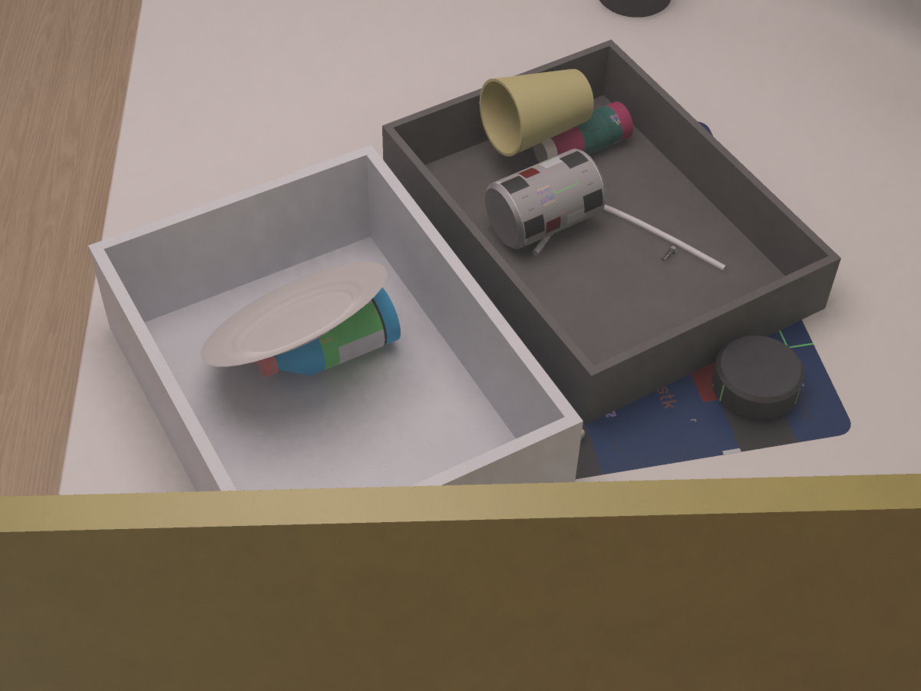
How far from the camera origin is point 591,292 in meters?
1.47

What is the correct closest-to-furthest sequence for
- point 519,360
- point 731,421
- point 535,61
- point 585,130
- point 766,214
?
point 519,360
point 731,421
point 766,214
point 585,130
point 535,61

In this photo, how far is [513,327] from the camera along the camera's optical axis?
142.5cm

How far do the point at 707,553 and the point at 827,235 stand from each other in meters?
0.91

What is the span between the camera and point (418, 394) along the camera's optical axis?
1.38 m

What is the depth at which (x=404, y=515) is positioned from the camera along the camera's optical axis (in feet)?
2.19

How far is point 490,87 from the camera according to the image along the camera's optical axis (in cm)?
153.5

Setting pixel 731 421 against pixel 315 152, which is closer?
pixel 731 421

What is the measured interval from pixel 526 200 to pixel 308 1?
51.3 cm

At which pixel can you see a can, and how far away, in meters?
(757, 377), 1.362 meters

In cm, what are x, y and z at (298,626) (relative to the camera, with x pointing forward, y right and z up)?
(73.9, -8.4, -14.6)

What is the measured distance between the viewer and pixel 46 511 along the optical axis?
2.189ft

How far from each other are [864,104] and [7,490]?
1.31m

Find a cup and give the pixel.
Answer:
[536, 107]

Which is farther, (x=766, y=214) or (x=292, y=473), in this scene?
(x=766, y=214)

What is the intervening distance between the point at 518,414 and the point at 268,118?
53.8cm

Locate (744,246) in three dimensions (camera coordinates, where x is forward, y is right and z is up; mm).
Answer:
(1520, 304, 106)

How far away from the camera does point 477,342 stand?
1347 millimetres

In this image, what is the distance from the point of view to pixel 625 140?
1.62 m
